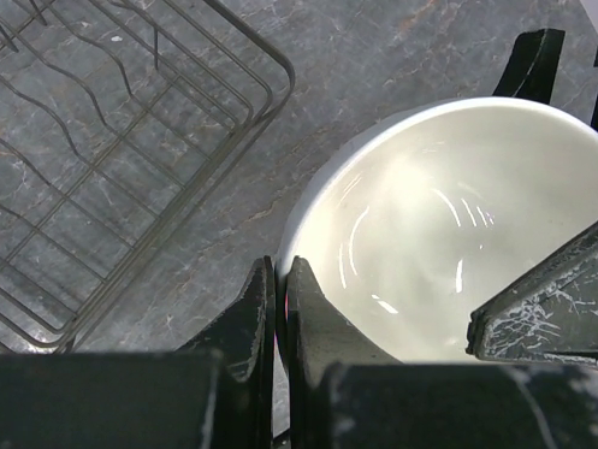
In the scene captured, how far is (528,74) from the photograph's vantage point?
20.3 cm

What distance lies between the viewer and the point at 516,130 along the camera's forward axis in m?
0.144

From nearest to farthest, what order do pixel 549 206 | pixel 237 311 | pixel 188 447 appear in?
pixel 188 447 < pixel 237 311 < pixel 549 206

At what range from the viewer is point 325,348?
0.264 ft

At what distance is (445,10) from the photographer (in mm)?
483

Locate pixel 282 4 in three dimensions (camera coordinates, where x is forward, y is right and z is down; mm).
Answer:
(431, -16, -205)

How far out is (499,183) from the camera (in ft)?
0.576

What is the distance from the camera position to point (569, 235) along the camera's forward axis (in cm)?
16.9

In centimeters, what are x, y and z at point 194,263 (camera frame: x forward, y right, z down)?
(38.0, -8.4, 3.1)

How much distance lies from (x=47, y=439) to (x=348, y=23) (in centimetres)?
47.0

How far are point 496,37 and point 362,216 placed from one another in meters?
0.413

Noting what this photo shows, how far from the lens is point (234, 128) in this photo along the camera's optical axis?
394 millimetres

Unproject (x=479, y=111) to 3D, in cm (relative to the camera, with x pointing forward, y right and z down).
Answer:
(13.2, 5.1, -3.2)

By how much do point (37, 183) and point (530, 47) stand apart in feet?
1.114

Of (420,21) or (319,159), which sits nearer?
(319,159)

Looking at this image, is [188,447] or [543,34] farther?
[543,34]

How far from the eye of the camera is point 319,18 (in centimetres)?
44.0

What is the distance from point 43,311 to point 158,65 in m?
0.215

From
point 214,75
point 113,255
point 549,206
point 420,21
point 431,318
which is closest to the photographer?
point 549,206

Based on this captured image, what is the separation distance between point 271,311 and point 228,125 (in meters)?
0.324

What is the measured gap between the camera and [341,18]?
0.447m

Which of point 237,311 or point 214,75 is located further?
point 214,75

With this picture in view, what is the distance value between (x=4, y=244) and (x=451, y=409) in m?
0.385
